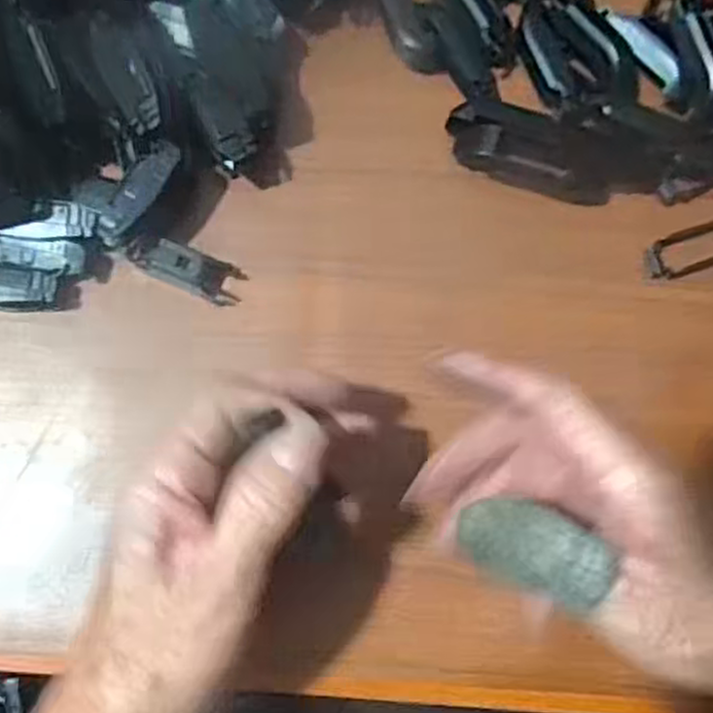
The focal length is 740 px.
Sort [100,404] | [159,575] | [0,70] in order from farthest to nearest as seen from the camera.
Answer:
[100,404]
[0,70]
[159,575]

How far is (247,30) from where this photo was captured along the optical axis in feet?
1.081

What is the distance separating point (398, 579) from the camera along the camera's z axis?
0.315 meters

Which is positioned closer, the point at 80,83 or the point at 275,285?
the point at 80,83

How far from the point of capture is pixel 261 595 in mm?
207

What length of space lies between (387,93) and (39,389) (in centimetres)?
20.9

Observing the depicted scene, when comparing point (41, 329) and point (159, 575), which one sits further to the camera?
point (41, 329)

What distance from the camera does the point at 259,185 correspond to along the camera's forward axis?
34.6 cm

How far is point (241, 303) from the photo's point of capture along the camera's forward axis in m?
0.334

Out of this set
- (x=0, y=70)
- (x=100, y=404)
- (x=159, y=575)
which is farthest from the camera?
(x=100, y=404)

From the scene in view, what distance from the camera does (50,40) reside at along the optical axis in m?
0.294

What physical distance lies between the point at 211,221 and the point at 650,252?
0.647 feet

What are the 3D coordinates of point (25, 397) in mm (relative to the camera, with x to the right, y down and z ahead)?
(-148, 18, 319)

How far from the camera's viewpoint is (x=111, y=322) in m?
0.330

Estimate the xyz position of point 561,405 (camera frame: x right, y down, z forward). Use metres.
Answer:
(0.062, 0.015, 0.236)

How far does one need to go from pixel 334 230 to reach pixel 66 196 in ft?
0.389

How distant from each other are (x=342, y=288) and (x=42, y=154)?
0.458 feet

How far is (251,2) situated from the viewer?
332mm

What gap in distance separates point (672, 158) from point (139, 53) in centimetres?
23.6

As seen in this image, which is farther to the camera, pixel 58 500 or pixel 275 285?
pixel 275 285

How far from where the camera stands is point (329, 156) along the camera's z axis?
1.155ft

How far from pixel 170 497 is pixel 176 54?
0.197 meters

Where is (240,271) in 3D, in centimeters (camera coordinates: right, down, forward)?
(-5.3, -3.8, 33.8)
